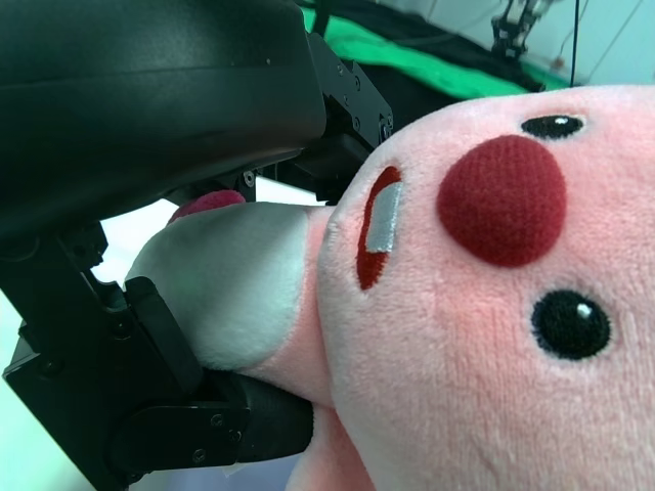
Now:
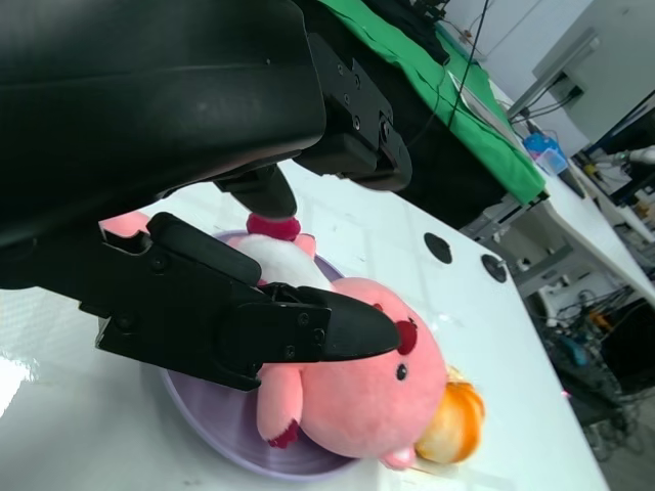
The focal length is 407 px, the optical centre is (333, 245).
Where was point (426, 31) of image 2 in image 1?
[510, 67]
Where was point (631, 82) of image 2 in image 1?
out of view
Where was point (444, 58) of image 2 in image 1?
[539, 87]
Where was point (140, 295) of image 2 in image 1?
on the gripper
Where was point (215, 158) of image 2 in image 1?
on the gripper
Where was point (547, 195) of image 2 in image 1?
out of view
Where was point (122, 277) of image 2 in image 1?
on the gripper
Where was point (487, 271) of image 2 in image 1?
out of view
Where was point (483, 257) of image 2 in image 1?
out of view
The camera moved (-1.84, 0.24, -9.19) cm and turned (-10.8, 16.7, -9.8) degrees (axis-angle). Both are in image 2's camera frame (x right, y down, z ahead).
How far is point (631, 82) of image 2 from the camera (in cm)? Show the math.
Match in image 1: out of view, so can't triangulate
Depth ≈ 108.8 cm
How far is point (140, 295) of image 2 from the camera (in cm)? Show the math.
Match in image 1: it moves with the camera, so can't triangulate
Depth ≈ 8.6 cm
